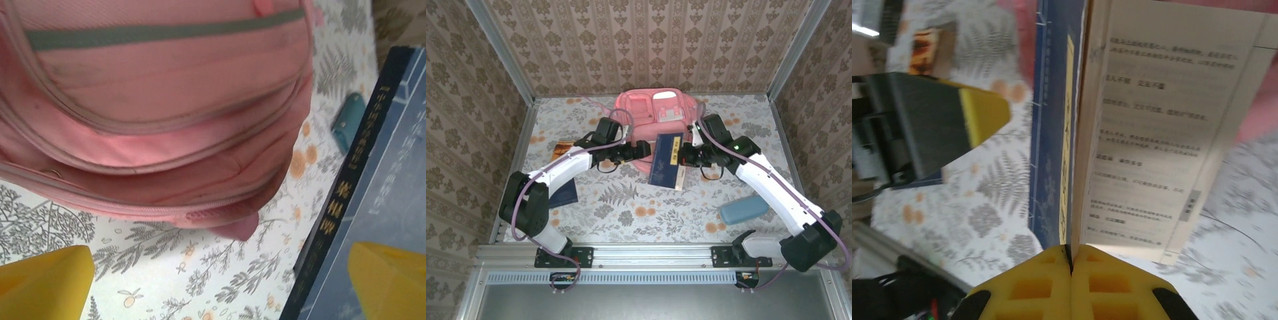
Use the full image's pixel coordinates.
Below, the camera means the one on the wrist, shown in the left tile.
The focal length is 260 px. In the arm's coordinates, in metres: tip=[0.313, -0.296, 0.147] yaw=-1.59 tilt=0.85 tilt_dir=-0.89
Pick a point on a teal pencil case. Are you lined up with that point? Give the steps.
Teal pencil case: at (347, 121)
Spot straight below the gripper: (127, 223)
Gap right in the picture ≈ 0.372 m
Gap up in the picture ≈ 0.113 m
Picture right, in the arm's axes = (cos(yaw), sin(yaw)) = (cos(-1.59), sin(-1.59)) = (-0.019, -1.000)
Picture up, in the arm's axes = (-sin(yaw), cos(yaw)) = (1.000, -0.019)
Move = gap right × picture right + gap up × picture up = 0.372 × (-0.019, -1.000) + 0.113 × (1.000, -0.019) = (0.106, -0.374) m
Goal = tip + move = (0.313, -0.296) + (0.106, -0.374) = (0.419, -0.670) m
Length of the move = √(0.106² + (-0.374)²) = 0.389 m
Lined up (within 0.02 m)? 0.389 ≥ 0.02, so no
